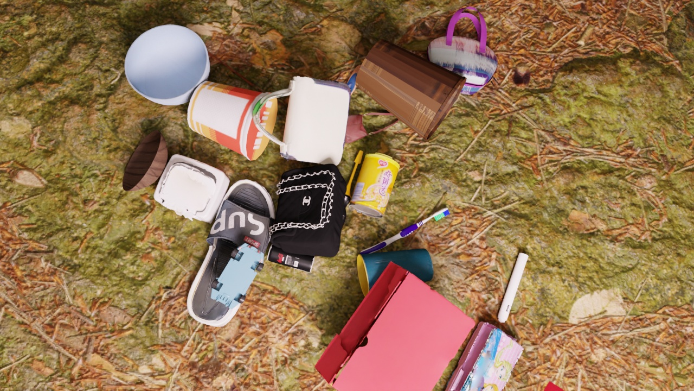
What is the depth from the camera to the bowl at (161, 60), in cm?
91.4
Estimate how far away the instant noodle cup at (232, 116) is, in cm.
89.1
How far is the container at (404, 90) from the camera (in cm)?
91.9
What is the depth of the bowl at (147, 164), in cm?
88.0
